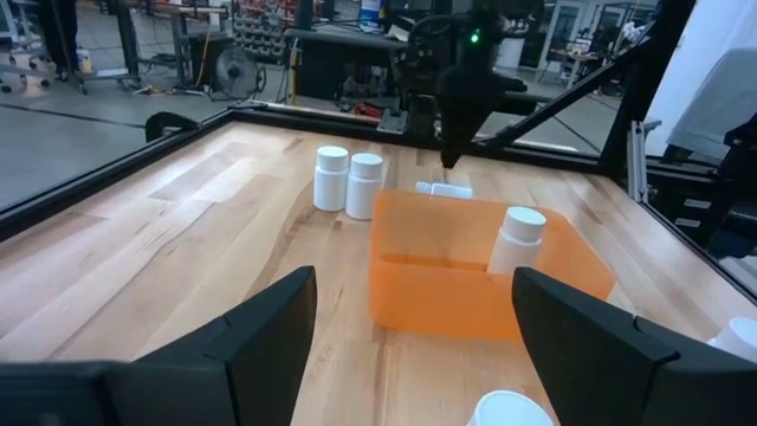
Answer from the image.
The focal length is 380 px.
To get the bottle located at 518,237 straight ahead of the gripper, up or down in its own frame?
Move the gripper down.
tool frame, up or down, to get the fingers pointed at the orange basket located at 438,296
You'd move down.
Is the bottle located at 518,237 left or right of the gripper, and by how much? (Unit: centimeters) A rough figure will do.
11 centimeters right, more or less.
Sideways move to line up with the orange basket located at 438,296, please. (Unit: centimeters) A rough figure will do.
Approximately 3 centimeters right.
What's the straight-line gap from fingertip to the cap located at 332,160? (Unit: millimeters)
337 millimeters from the fingertips.
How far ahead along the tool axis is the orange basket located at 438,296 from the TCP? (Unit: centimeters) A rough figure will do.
Estimated 15 centimeters.
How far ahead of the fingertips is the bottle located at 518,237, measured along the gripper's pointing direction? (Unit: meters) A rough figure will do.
Around 0.22 meters forward.
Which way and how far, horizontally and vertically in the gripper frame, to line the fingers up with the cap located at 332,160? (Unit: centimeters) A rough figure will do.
It's 7 centimeters left and 3 centimeters down.
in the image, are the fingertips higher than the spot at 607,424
Yes.
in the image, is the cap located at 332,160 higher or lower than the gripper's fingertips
In the image, the cap located at 332,160 appears higher than the gripper's fingertips.
